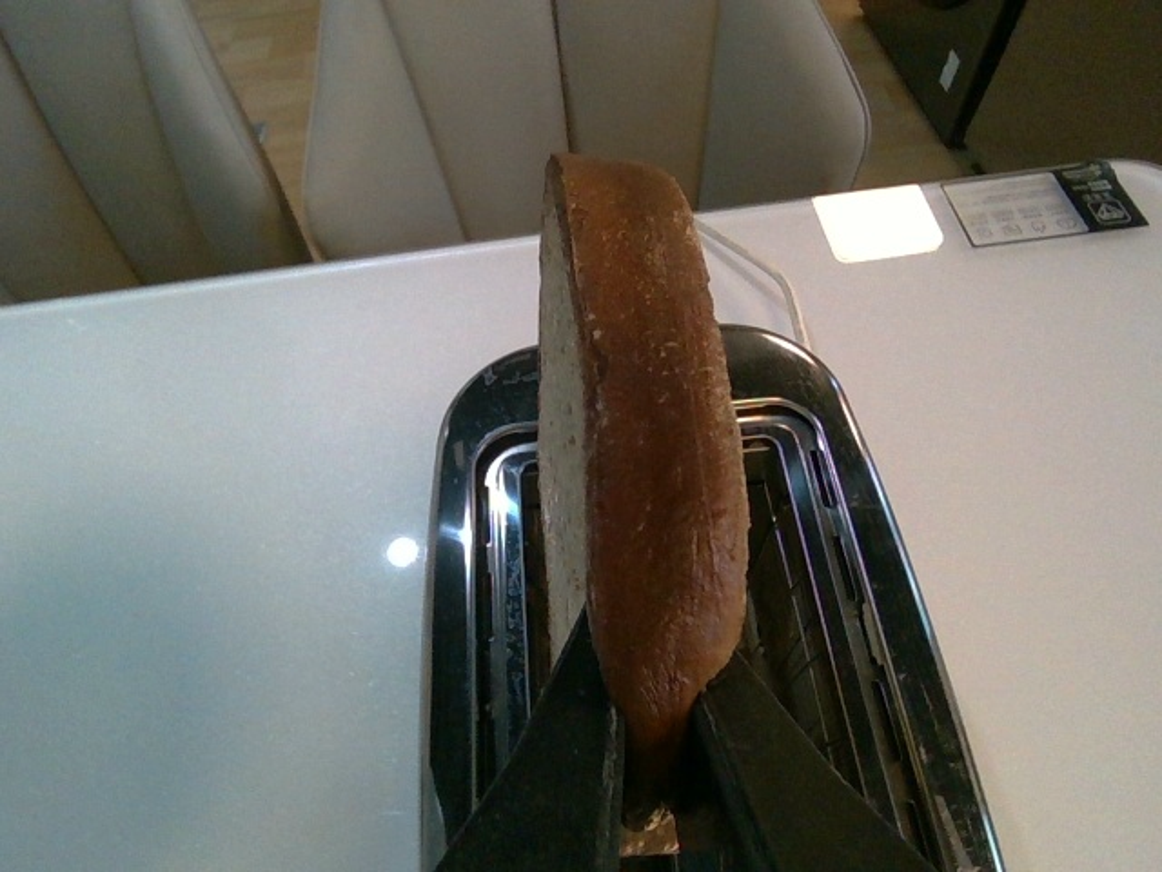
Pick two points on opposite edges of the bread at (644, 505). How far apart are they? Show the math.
Physical span ≈ 8.8 cm
Edges: (625, 162), (663, 828)
Span in the image = sqrt((663 - 625)^2 + (828 - 162)^2) = 667 px
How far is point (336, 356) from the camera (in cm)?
52.9
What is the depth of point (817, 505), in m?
0.23
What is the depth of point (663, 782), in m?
0.08
